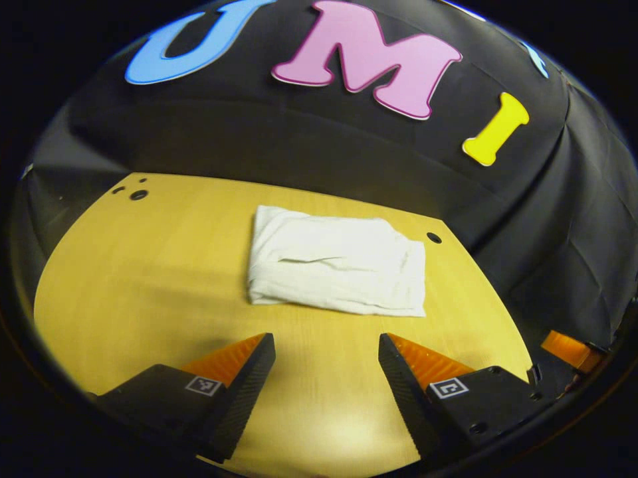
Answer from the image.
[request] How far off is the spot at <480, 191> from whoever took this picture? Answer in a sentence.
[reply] The spot at <480, 191> lies at roughly 507 millimetres from the camera.
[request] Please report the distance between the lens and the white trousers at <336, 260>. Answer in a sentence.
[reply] In this image, the depth of the white trousers at <336, 260> is roughly 344 millimetres.
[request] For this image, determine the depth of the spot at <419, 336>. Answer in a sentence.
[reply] The estimated depth of the spot at <419, 336> from the camera is 285 millimetres.
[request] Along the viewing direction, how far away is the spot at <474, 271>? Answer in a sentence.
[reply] In camera coordinates, the spot at <474, 271> has a depth of 492 millimetres.
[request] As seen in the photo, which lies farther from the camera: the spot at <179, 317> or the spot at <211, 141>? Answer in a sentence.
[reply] Comparing the spot at <211, 141> and the spot at <179, 317>, the more distant object is the spot at <211, 141>.
